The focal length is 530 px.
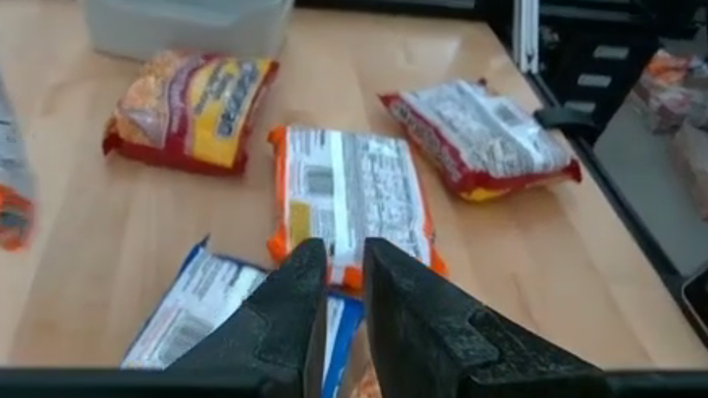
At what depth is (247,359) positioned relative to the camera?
6.0cm

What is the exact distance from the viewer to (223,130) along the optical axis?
377mm

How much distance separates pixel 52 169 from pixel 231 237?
143mm

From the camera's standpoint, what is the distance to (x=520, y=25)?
59.0 centimetres

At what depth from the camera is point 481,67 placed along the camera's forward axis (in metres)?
0.573

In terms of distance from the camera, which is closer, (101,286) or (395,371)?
(395,371)

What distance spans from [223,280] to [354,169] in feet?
0.417

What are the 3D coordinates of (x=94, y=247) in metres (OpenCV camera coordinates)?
(-0.164, 0.031, 0.318)

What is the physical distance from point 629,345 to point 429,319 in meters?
0.328

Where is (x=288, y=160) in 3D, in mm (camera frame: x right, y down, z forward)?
(-47, -27, 361)

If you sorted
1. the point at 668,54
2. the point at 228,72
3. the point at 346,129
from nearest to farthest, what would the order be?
1. the point at 228,72
2. the point at 346,129
3. the point at 668,54

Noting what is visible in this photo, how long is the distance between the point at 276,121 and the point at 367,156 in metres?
0.103

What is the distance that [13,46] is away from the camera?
45.2 cm

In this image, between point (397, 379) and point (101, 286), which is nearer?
point (397, 379)

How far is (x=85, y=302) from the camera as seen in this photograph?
29.0 centimetres

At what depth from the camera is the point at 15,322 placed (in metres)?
0.273

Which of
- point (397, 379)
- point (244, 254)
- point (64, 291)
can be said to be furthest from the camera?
point (244, 254)

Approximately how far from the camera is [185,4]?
1.744 ft

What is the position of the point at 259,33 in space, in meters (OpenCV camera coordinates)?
(-0.085, -0.146, 0.452)

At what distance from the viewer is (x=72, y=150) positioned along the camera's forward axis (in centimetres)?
37.3

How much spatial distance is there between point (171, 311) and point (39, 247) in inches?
4.45

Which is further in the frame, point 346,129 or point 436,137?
point 346,129

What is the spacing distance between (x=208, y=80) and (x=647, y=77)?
7.943ft
